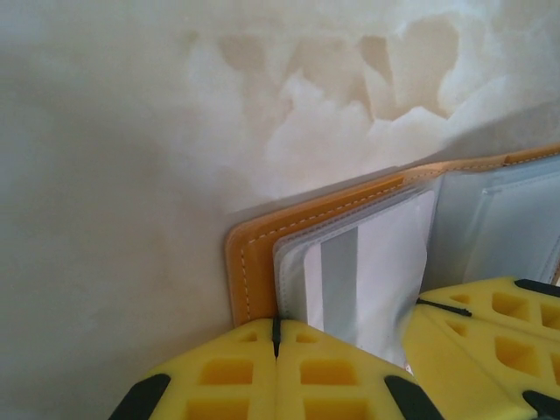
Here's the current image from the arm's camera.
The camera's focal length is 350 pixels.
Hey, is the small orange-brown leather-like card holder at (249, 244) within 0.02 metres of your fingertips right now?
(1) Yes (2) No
2
